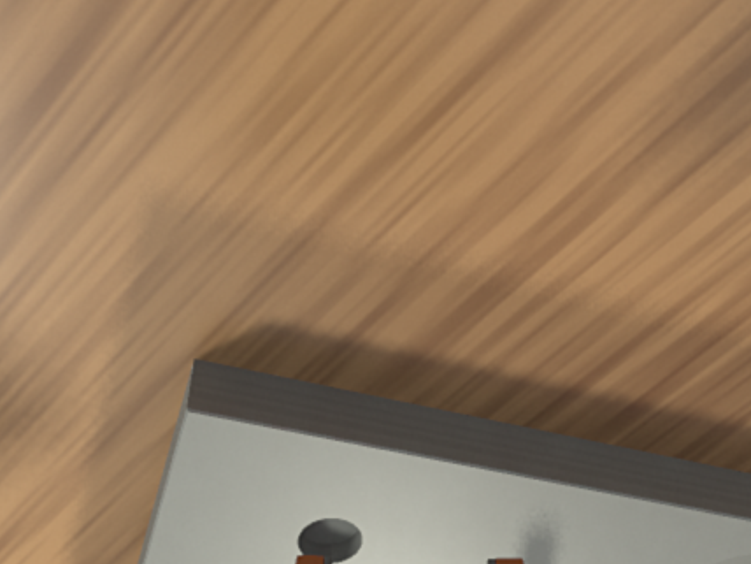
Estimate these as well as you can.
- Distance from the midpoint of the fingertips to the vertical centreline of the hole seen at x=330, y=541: 2 in
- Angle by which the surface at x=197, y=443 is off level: 0°
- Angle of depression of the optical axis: 57°
